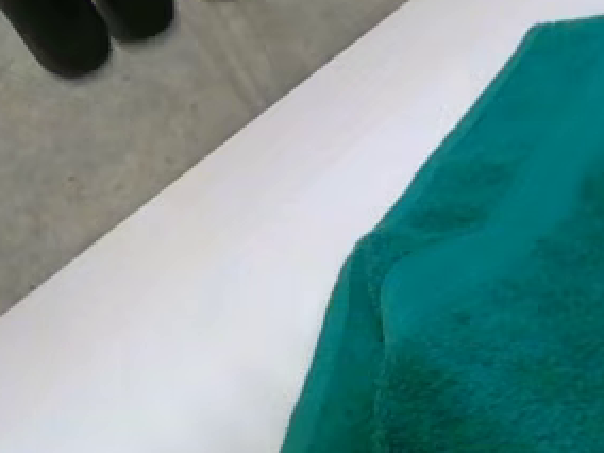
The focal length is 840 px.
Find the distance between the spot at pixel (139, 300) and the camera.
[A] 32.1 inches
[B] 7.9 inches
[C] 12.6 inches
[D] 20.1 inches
D

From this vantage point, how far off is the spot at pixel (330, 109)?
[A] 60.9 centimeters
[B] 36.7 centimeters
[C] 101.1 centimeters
A

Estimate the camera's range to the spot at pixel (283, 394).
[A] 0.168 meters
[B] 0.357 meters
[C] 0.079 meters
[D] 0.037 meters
B

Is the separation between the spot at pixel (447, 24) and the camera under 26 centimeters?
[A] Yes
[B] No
B

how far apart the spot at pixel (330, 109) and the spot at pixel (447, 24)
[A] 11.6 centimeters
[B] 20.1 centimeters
A

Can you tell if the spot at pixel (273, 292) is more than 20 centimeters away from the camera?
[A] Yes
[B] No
A

